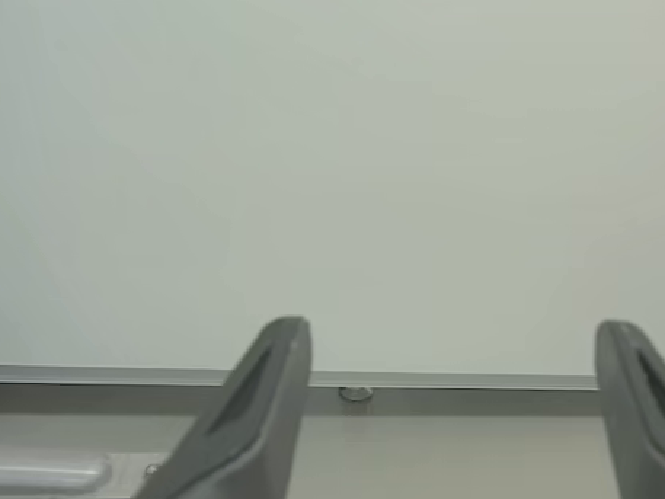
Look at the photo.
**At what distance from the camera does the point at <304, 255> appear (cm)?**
Roughly 62.7 centimetres.

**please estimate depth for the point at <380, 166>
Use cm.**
Roughly 58.6 centimetres.

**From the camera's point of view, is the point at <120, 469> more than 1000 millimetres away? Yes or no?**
No.

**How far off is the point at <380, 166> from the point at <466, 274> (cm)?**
Roughly 13.6 centimetres.

